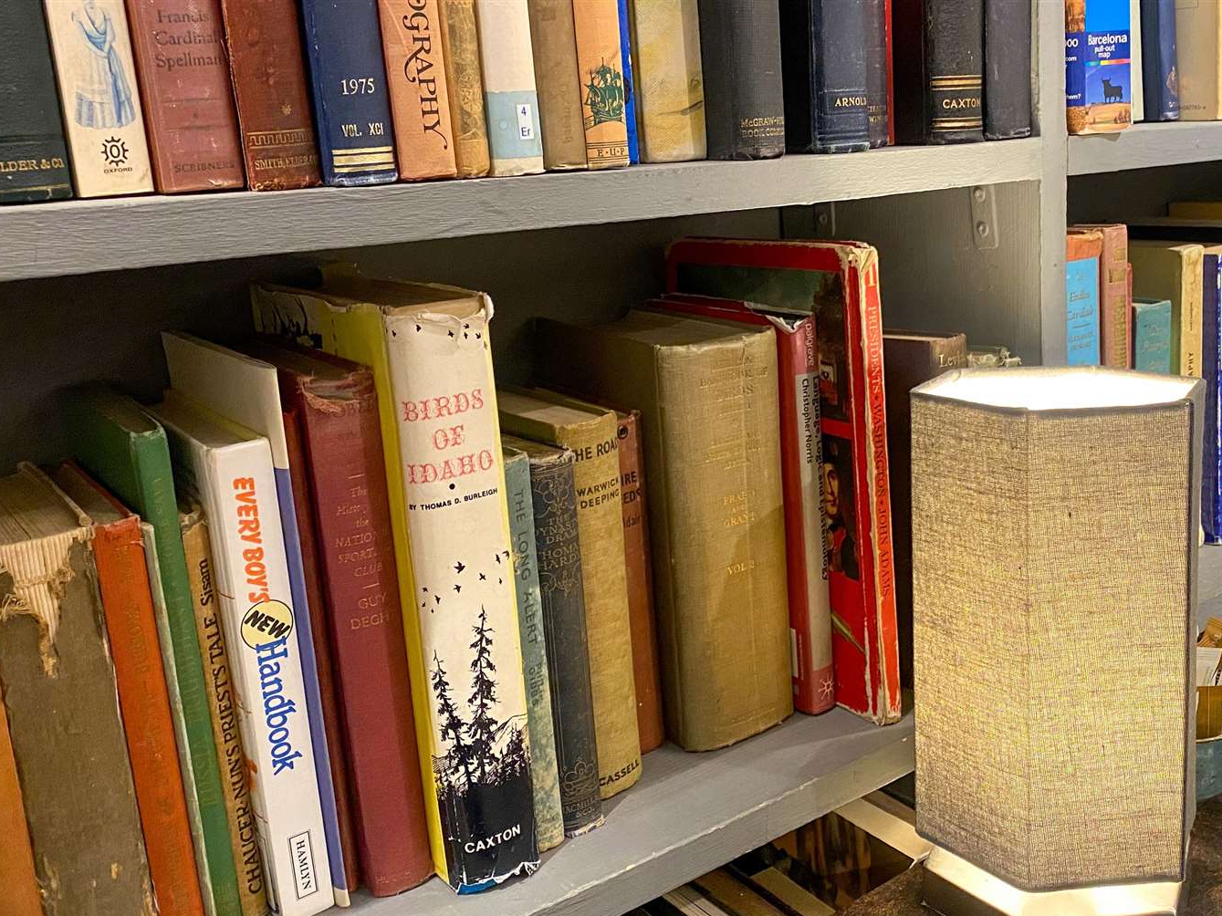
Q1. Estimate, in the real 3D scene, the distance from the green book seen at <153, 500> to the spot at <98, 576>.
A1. ~3.7 centimeters.

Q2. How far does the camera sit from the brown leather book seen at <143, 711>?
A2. ~69.4 centimeters.

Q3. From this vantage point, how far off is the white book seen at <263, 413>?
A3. ~70.4 centimeters.

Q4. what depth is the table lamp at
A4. ~71.4 centimeters.

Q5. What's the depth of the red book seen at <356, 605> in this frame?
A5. ~72.9 centimeters.

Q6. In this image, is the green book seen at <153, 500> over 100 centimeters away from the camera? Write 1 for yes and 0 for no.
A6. 0

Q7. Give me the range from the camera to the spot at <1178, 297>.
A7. ~110.8 centimeters.

